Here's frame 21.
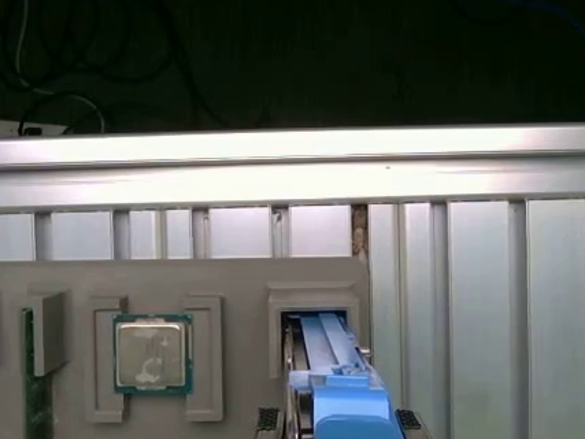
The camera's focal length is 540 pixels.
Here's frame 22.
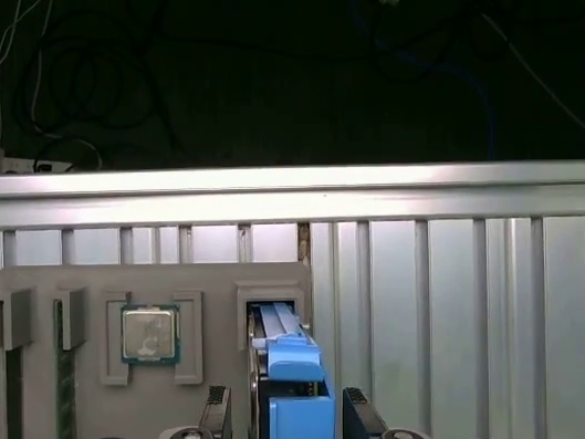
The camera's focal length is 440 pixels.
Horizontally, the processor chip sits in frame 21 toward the left.
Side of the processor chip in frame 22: left.
